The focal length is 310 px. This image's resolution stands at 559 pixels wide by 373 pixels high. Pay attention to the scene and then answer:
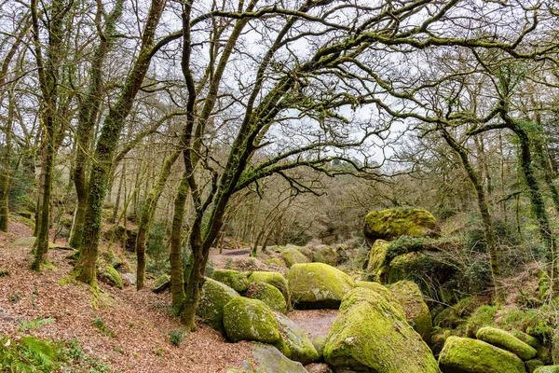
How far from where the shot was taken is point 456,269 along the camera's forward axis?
41.3 ft

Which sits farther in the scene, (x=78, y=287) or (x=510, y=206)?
(x=510, y=206)

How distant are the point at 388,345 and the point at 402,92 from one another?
5.48m

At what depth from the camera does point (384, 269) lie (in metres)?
14.7

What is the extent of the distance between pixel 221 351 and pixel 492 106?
11.1 metres

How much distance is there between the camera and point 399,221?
667 inches

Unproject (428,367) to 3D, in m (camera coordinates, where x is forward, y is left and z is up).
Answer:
(7.27, -3.46, -4.22)

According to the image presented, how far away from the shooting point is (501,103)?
9453 millimetres

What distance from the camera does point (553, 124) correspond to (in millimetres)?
13289

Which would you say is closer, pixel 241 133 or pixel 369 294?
pixel 241 133

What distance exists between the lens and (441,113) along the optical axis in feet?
20.3

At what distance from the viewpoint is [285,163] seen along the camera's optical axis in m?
7.94

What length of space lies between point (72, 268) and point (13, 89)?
4317mm

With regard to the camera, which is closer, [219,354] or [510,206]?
[219,354]

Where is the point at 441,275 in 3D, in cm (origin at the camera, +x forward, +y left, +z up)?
(1293, -670, -369)

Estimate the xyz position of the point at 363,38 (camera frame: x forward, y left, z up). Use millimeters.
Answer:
(5312, -1437, 2516)

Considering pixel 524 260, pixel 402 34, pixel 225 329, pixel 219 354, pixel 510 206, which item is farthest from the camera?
pixel 510 206

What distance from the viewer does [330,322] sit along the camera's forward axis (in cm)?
1152

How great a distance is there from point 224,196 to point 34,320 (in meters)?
3.88

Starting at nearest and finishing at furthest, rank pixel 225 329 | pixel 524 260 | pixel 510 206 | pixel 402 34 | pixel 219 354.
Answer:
pixel 402 34 < pixel 219 354 < pixel 225 329 < pixel 524 260 < pixel 510 206

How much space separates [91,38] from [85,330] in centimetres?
579

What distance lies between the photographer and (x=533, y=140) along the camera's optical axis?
10547mm

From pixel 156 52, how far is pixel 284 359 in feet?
24.4
